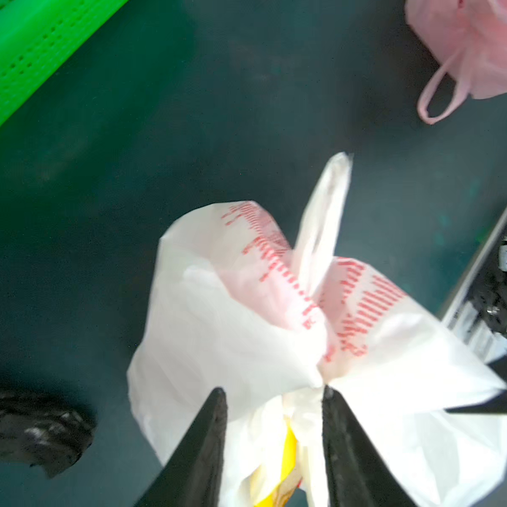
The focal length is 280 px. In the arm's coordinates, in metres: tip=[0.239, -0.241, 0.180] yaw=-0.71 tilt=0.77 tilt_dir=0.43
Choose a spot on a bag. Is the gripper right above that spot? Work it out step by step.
Bag: pixel (505, 44)
Where the gripper would land: (204, 349)
Gap right in the picture ~ 0.270 m
Gap up in the picture ~ 0.281 m
Picture right, in the arm's axes = (cos(yaw), sin(yaw)) = (cos(-0.71), sin(-0.71)) = (0.758, -0.652)
Picture up, in the arm's axes = (-sin(yaw), cos(yaw)) = (0.652, 0.758)
Move = gap right * picture right + gap up * picture up = 0.270 * (0.758, -0.652) + 0.281 * (0.652, 0.758) = (0.388, 0.037) m
Goal = tip + move = (0.239, -0.241) + (0.388, 0.037) = (0.627, -0.204) m
Distance to move = sqrt(0.388**2 + 0.037**2) = 0.390 m
Lined up (within 0.02 m)? 0.390 >= 0.02, so no
